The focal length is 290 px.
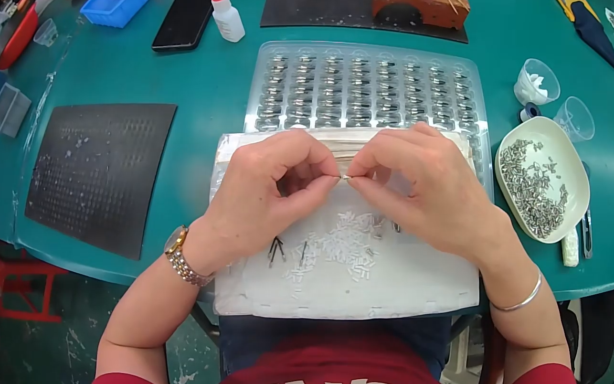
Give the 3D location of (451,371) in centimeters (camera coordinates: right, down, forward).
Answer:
(49.4, 62.0, 78.6)

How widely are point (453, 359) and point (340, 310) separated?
0.83m

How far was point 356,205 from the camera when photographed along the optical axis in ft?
0.87

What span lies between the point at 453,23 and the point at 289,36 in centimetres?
24.0

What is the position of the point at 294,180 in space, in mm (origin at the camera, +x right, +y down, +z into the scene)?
(-11, -10, 265)

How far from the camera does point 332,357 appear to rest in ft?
1.03

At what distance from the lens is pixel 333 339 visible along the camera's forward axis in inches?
13.97

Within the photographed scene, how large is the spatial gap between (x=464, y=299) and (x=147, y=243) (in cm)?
35.0

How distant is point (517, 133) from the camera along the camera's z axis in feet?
0.97

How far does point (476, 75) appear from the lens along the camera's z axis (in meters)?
0.30

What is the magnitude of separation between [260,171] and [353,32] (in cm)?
26.6

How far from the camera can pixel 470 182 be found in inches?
7.61

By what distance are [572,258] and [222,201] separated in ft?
1.33

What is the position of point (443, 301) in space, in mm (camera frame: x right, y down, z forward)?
(127, 102, 239)

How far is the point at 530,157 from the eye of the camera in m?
0.29

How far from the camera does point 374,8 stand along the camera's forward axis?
1.138ft

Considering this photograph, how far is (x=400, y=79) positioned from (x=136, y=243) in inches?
14.25

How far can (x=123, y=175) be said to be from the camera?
0.33 m

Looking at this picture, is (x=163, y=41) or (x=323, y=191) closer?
(x=323, y=191)
